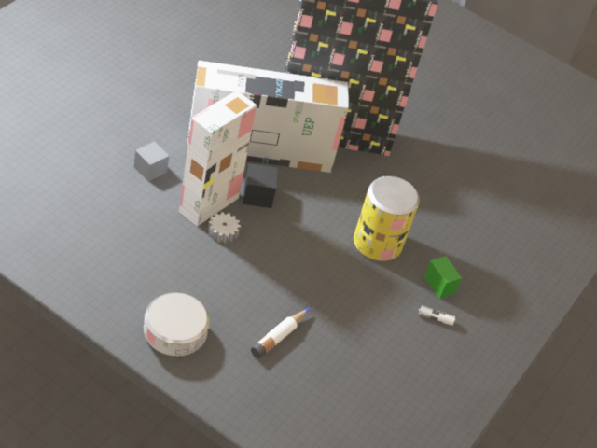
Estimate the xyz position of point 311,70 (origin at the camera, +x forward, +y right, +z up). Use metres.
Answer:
(1.727, 0.019, 0.230)

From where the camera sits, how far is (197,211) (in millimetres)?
1655

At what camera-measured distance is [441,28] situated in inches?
82.63

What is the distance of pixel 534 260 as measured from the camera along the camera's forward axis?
1.746 meters

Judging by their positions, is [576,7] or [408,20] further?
[576,7]

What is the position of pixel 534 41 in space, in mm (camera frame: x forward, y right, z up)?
(2642, 543, 419)

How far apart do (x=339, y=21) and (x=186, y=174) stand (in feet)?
1.021

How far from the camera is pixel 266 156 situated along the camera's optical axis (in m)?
1.773

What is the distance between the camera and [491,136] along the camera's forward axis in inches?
75.62

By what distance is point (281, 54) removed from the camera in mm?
1970

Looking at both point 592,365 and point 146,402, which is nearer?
point 146,402

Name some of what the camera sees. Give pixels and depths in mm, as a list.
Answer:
- battery [437,315]: 1623 mm
- box [216,157]: 1591 mm

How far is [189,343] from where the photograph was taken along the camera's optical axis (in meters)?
1.499

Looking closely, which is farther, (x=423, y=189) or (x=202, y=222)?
(x=423, y=189)

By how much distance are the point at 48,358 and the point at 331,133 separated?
2.880ft

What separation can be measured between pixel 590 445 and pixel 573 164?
738mm

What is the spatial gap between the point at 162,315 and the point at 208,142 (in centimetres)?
24.0

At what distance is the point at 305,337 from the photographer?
1.574m
